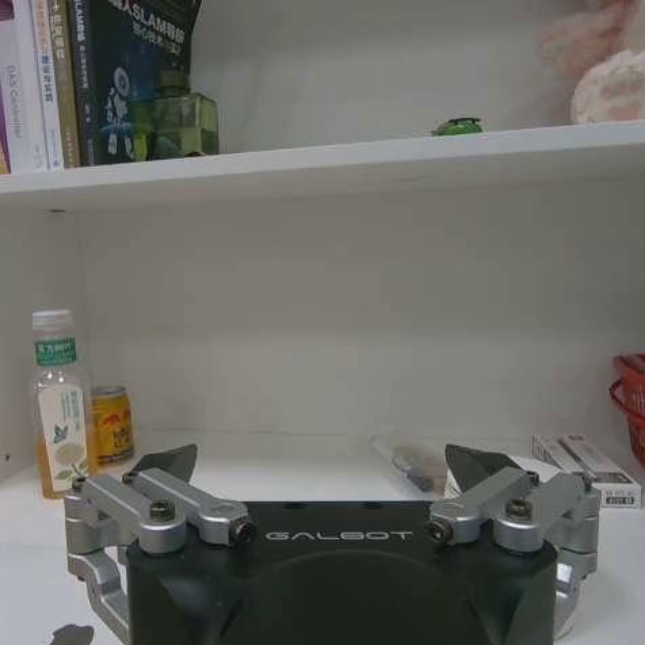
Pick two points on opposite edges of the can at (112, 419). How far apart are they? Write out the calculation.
Real size ~ 9.3 cm
Opposite edges: (109, 387), (117, 461)
Size in the image = sqrt((117 - 109)**2 + (461 - 387)**2) = 74 px
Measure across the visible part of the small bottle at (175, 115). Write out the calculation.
Real size ~ 7.4 cm
Opposite edges: (152, 115), (217, 115)
Size in the image = 217 - 152 = 65 px
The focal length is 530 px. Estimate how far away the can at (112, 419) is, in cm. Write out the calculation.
Distance from the camera = focal length * real size / size in the image = 530 * 9.3 / 74 = 66.6 cm
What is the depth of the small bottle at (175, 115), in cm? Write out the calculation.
Distance from the camera = focal length * real size / size in the image = 530 * 7.4 / 65 = 60.3 cm
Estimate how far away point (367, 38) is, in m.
0.65
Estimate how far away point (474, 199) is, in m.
0.65
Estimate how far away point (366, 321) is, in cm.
70.1
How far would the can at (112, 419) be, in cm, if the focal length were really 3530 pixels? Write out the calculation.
Distance from the camera = focal length * real size / size in the image = 3530 * 9.3 / 74 = 443.6 cm
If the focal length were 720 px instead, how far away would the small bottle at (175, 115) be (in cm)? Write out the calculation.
Distance from the camera = focal length * real size / size in the image = 720 * 7.4 / 65 = 82.0 cm
